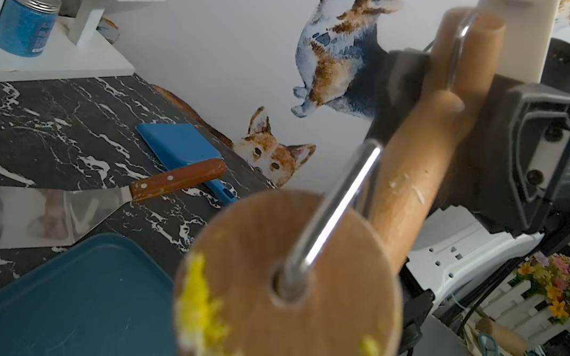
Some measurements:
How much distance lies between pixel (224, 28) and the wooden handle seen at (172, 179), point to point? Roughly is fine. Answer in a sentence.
Between pixel (224, 28) and the wooden handle seen at (172, 179), the distance is 32 centimetres.
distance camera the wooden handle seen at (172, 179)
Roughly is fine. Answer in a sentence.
In camera coordinates, the wooden handle seen at (172, 179) has a depth of 52 centimetres.
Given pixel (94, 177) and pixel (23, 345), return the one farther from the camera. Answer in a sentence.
Comparing pixel (94, 177) with pixel (23, 345), the object at greater depth is pixel (94, 177).
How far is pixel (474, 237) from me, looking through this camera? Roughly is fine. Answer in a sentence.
The distance between the lens and pixel (474, 237) is 50 centimetres.
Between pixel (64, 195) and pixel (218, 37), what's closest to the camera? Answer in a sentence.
Between pixel (64, 195) and pixel (218, 37), the one that comes first in depth is pixel (64, 195).
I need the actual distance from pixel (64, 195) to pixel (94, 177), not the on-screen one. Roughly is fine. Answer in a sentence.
Going straight from pixel (64, 195) to pixel (94, 177) covers 5 centimetres.
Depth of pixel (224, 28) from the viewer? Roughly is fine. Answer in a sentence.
The scene depth at pixel (224, 28) is 68 centimetres.
